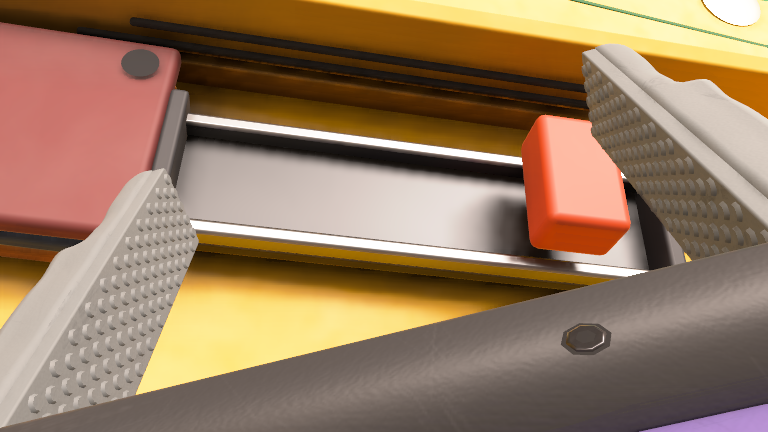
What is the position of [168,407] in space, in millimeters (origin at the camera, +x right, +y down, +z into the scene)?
(-24, 21, 77)

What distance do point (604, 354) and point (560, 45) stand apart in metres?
0.28

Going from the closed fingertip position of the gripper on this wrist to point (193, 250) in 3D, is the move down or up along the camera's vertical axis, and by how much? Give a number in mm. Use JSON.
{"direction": "down", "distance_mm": 26}

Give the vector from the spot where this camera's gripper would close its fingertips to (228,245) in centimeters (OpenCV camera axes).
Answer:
(-6.3, 2.9, 10.3)

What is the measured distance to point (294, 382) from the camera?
7.4cm

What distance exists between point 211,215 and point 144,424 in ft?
0.74

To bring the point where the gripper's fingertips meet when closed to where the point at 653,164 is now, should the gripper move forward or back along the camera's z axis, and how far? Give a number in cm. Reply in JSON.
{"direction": "back", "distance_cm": 5.0}

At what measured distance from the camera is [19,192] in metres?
0.27

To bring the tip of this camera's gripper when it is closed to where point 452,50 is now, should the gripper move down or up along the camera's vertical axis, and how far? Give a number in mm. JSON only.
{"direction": "up", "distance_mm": 61}

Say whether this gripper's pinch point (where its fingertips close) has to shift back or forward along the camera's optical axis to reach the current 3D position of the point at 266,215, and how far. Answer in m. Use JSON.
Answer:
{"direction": "forward", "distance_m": 0.116}

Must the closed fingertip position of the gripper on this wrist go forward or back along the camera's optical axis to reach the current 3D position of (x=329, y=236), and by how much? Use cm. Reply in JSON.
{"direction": "forward", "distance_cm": 10.4}

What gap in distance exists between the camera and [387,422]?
0.07 meters

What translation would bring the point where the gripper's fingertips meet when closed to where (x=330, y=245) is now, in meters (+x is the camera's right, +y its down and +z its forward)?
(-0.021, 0.029, 0.103)

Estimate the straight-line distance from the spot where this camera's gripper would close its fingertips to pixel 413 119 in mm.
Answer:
180

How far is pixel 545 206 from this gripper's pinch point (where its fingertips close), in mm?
114

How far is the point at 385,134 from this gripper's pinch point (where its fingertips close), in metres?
0.17

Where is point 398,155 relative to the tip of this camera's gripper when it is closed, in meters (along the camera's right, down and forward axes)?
(0.008, -0.011, 0.137)

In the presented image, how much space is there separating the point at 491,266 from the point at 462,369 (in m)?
0.23

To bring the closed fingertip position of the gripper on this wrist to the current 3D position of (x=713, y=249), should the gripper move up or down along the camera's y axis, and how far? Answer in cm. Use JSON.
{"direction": "down", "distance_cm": 2.2}

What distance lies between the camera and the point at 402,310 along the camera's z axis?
30.3 cm
